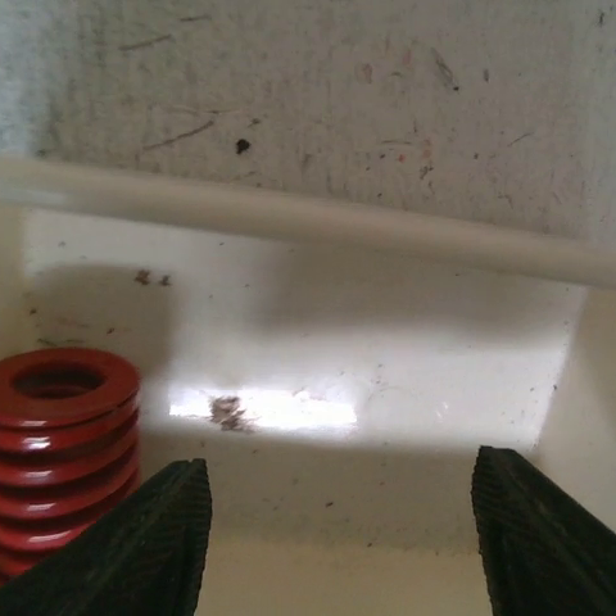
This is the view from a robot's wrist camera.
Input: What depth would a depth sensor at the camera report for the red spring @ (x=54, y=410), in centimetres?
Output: about 9.2 cm
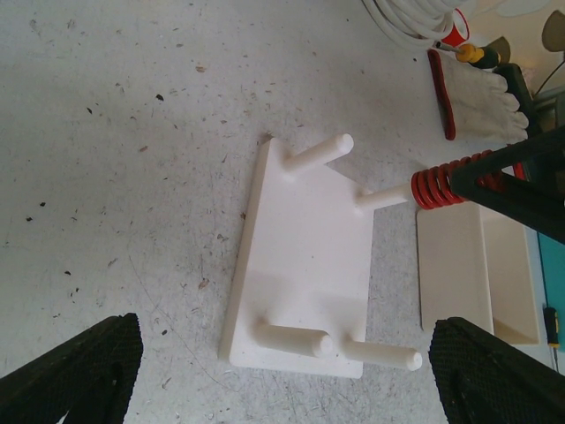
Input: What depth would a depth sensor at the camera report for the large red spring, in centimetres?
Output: about 22.4 cm
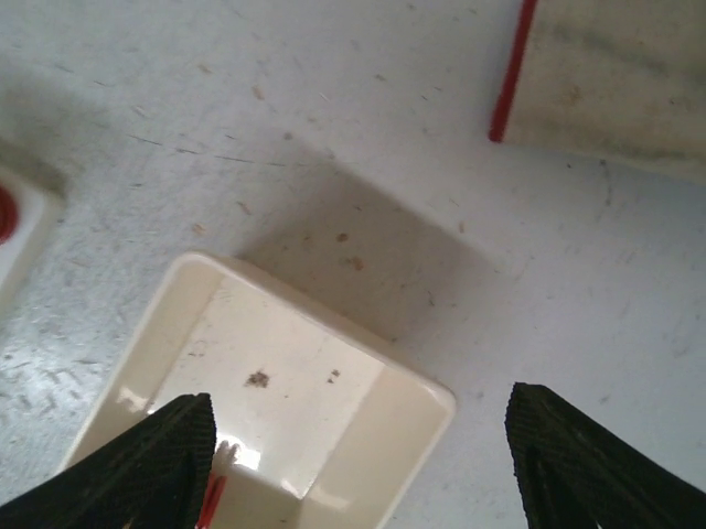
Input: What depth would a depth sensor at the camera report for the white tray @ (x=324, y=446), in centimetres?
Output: about 21.8 cm
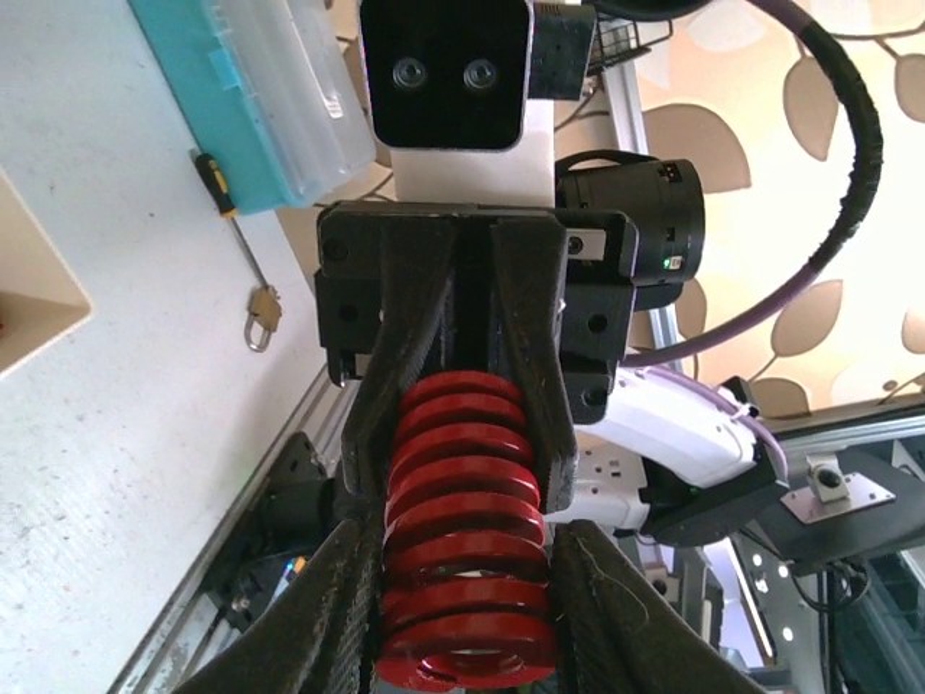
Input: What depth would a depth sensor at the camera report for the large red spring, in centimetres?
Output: about 7.8 cm
